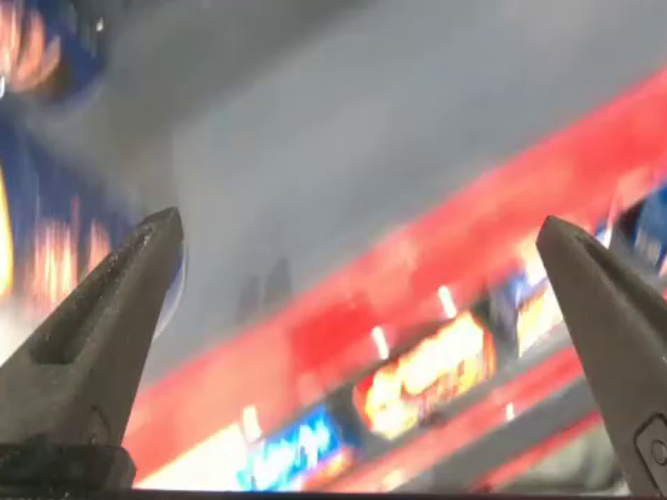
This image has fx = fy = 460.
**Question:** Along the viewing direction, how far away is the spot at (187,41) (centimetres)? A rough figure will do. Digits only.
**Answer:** 31

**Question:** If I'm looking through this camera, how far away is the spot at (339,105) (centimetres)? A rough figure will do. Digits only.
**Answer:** 24

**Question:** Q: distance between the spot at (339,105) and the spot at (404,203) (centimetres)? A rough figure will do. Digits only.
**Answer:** 7

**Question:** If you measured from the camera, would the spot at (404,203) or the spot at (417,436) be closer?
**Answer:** spot at (404,203)

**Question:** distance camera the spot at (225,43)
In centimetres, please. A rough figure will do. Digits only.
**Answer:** 30

